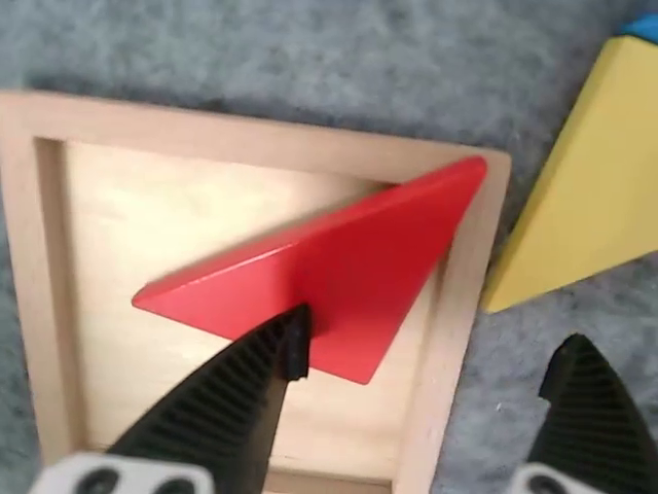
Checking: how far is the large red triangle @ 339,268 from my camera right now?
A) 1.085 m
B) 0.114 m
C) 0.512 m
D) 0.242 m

B

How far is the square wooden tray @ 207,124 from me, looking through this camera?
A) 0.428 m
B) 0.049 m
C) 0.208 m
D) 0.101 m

D

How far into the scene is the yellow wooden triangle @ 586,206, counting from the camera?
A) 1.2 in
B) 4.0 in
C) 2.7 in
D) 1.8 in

B

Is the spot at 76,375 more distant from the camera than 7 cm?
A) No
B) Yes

B

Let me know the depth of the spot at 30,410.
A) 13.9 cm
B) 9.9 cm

A

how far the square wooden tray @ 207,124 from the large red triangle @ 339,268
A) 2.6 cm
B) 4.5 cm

B

